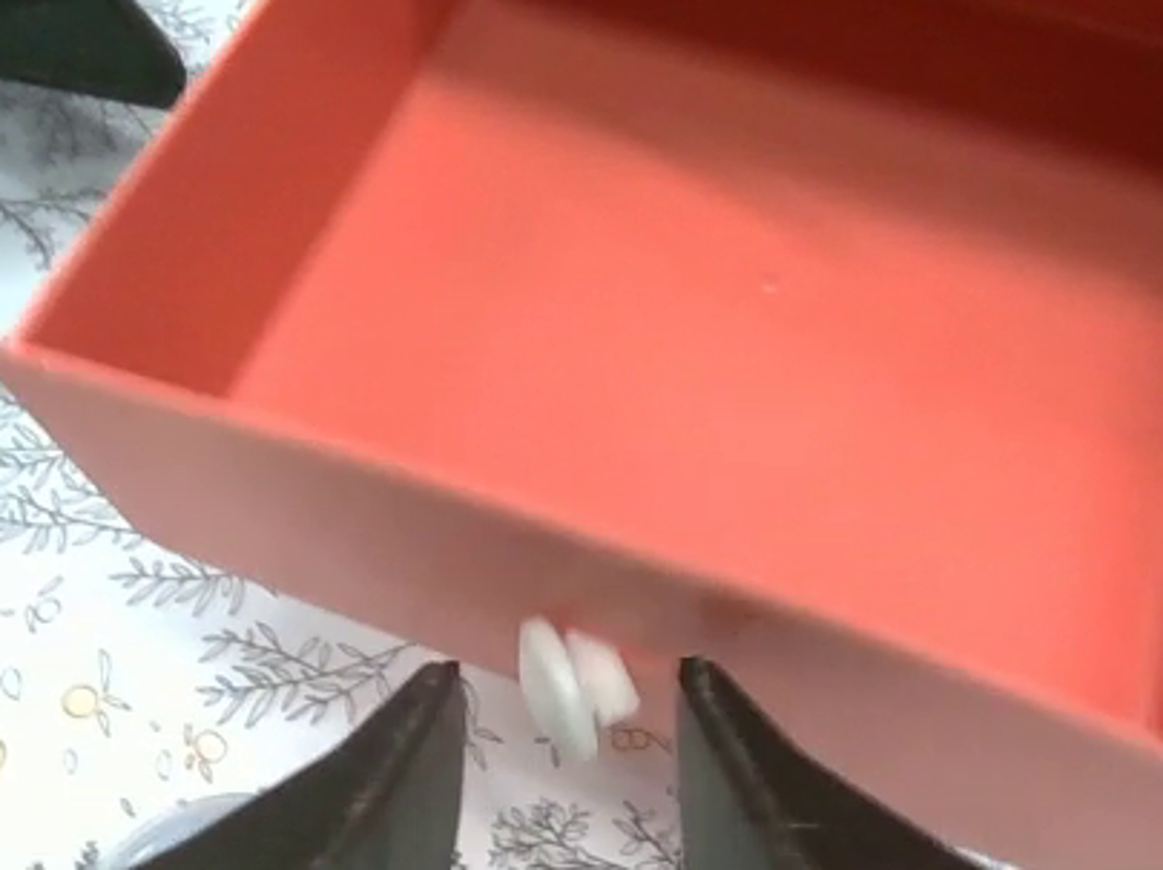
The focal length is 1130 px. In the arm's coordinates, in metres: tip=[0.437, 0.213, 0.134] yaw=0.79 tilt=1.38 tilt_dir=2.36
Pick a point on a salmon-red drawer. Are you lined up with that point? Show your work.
Salmon-red drawer: pixel (848, 288)
Going straight down, the gripper lands at: (566, 711)
Gap right in the image: about 0.056 m
Gap up in the image: about 0.102 m
Image right, in the arm's axes = (cos(yaw), sin(yaw)) = (cos(0.79), sin(0.79)) = (0.704, 0.710)
Image up, in the arm's axes = (-sin(yaw), cos(yaw)) = (-0.710, 0.704)
Move = gap right * image right + gap up * image up = 0.056 * (0.704, 0.710) + 0.102 * (-0.710, 0.704) = (-0.033, 0.112) m
New position = tip + move = (0.437, 0.213) + (-0.033, 0.112) = (0.404, 0.325) m
Length of the move = sqrt((-0.033)^2 + 0.112^2) = 0.117 m
Lined up (within 0.02 m)? 0.117 >= 0.02, so no
